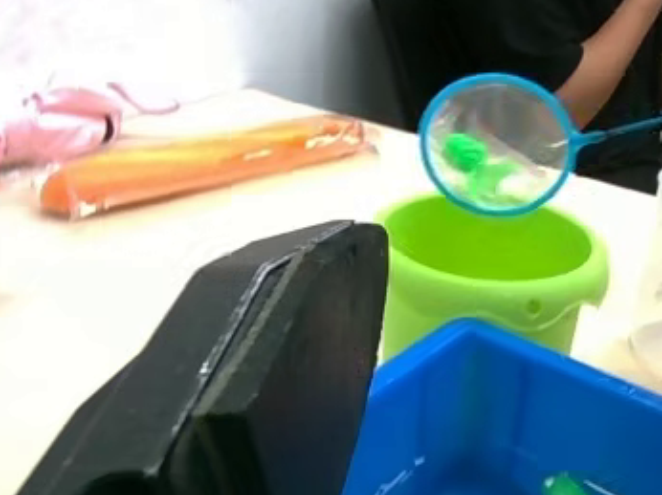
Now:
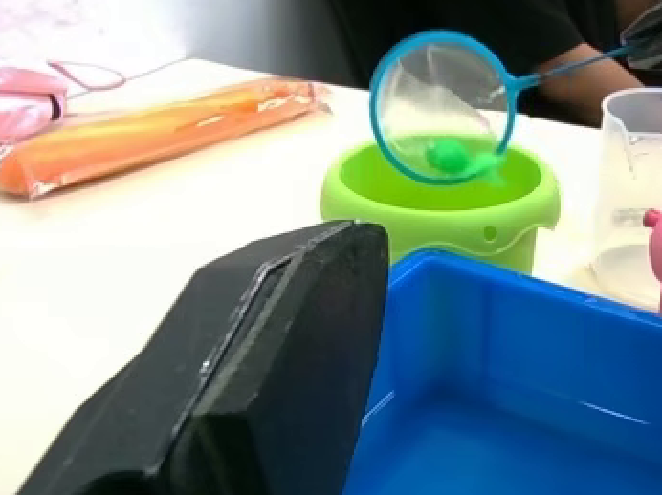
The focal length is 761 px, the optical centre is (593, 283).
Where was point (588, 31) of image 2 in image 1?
[638, 93]
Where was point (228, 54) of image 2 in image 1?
[284, 88]
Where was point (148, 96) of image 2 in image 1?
[200, 123]
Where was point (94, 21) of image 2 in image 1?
[158, 47]
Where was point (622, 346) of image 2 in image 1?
out of view
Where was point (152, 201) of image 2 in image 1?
[190, 231]
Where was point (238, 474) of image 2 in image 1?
on the gripper
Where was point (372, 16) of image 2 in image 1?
[427, 60]
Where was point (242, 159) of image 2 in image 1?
[285, 195]
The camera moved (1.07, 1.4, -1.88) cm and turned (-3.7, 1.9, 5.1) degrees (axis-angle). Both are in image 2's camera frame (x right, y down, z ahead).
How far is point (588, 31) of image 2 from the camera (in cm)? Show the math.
Match in image 1: (638, 93)
Lens distortion: small
Without the rotation = (638, 93) rotated by (3.7, -1.9, -5.1) degrees = (594, 38)
Parallax in y = 38 − 31 = 7 px, too small to triangulate
Estimated depth ≈ 105.4 cm
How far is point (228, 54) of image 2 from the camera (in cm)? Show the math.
Match in image 1: (284, 88)
Lens distortion: small
Without the rotation = (284, 88) rotated by (3.7, -1.9, -5.1) degrees = (229, 62)
Parallax in y = 62 − 54 = 8 px, too small to triangulate
Estimated depth ≈ 90.1 cm
